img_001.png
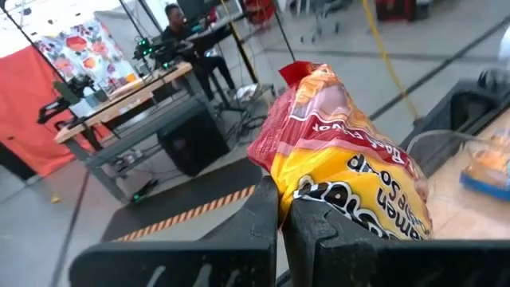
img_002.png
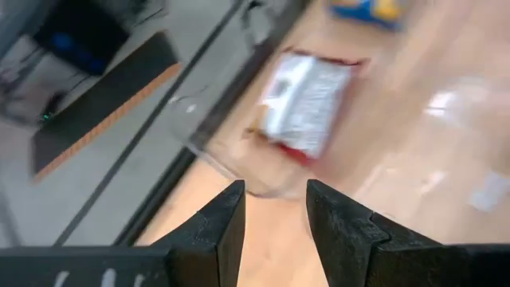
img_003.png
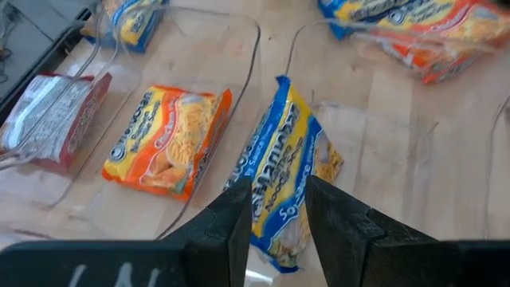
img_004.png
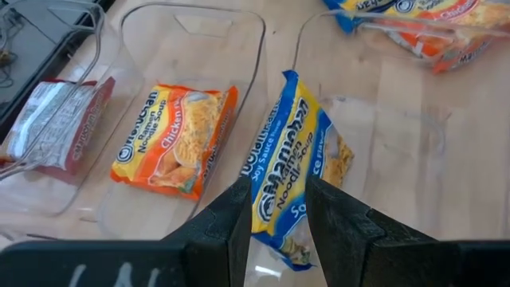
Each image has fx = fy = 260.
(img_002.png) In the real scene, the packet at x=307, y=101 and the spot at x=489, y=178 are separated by 0.19 m, point to point.
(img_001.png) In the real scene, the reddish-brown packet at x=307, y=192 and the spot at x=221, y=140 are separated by 2.30 m, point to point.
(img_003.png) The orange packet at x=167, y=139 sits 0.28 m from the camera.
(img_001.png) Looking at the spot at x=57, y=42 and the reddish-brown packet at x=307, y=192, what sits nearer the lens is the reddish-brown packet at x=307, y=192.
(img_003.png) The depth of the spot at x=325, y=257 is 0.09 m.
